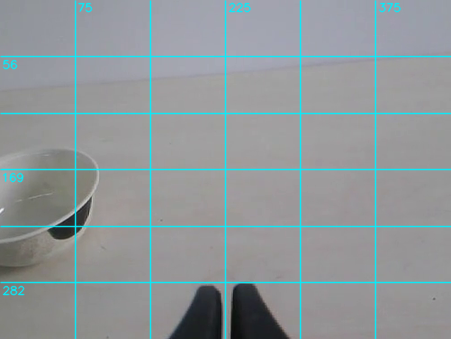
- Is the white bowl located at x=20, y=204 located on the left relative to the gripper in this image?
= yes
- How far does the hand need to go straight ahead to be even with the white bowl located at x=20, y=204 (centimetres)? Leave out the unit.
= 28.6
